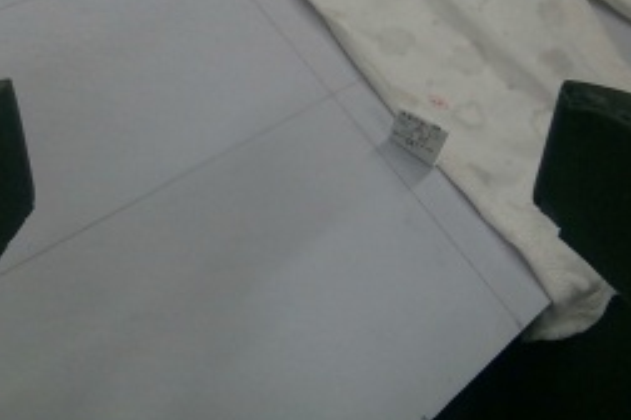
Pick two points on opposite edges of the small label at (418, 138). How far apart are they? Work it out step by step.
Actual size ≈ 1.8 cm
Edges: (394, 127), (439, 149)
Size in pixels = √((439 − 394)² + (149 − 127)²) = 50 px
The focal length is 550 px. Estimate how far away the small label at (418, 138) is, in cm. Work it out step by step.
Depth = focal length × actual size / size in pixels = 550 × 1.8 / 50 = 19.8 cm
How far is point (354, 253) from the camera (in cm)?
18.5
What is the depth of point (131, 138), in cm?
19.0
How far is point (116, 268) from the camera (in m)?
0.168
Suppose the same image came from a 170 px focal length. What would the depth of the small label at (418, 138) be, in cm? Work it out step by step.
Depth = focal length × actual size / size in pixels = 170 × 1.8 / 50 = 6.1 cm
